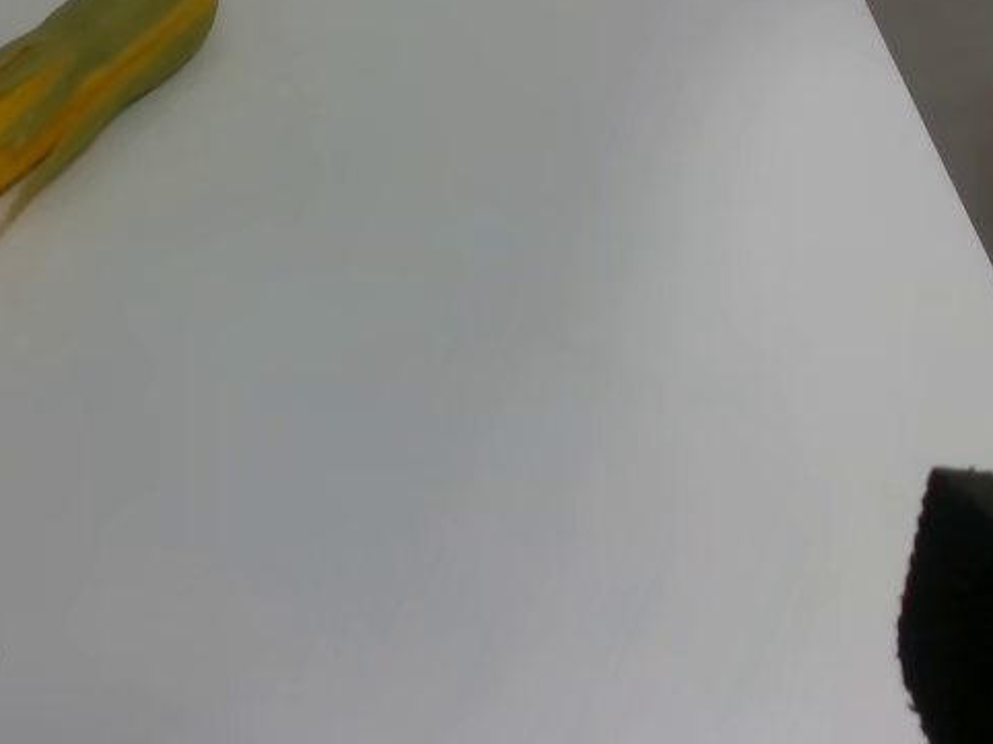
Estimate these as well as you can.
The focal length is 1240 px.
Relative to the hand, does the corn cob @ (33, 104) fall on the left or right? left
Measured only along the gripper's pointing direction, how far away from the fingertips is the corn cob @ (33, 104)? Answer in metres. 0.368
